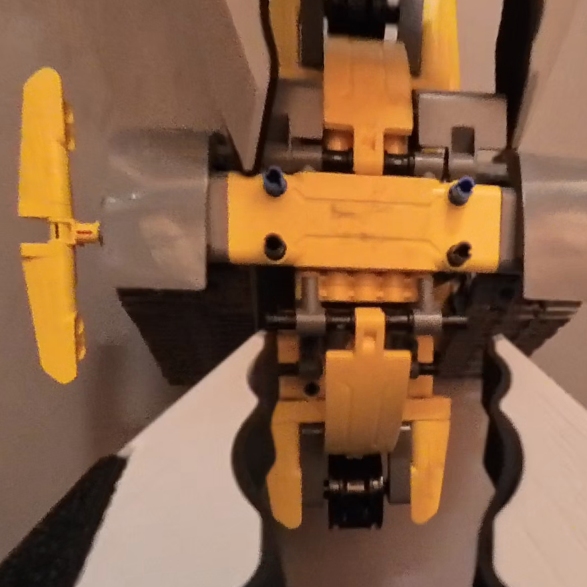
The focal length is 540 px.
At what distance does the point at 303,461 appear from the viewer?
0.620 ft

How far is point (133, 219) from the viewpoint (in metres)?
0.14

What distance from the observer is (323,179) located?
0.487 feet

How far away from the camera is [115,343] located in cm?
26.5

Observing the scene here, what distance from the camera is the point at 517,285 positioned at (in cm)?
15.1

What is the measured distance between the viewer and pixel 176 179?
14.8 cm

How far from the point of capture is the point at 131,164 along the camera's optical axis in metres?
0.15

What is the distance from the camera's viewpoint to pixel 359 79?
16.0 cm

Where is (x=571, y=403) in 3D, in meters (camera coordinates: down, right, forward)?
(0.022, 0.055, 0.095)

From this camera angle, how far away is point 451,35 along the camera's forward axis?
201mm

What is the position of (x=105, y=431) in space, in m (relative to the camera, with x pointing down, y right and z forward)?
(0.067, -0.084, 0.261)

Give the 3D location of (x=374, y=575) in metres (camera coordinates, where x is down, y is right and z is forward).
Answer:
(0.145, 0.041, 0.250)
